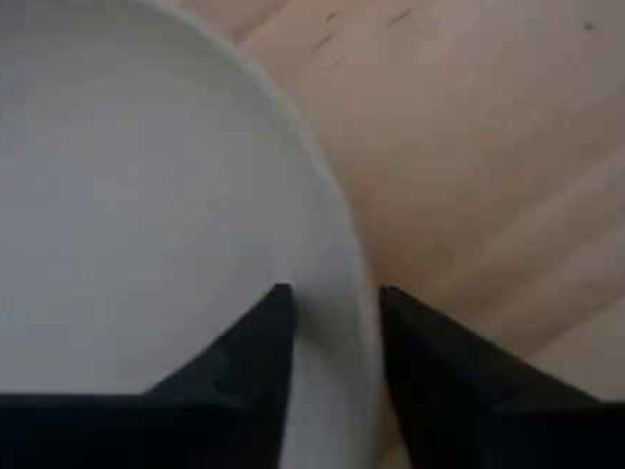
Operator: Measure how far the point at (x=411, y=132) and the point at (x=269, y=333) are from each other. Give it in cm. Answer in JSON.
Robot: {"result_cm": 5.8}
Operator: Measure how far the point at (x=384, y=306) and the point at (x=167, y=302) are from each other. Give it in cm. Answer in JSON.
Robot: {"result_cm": 5.5}
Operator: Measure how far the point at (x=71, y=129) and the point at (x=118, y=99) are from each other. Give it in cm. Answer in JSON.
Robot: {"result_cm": 1.7}
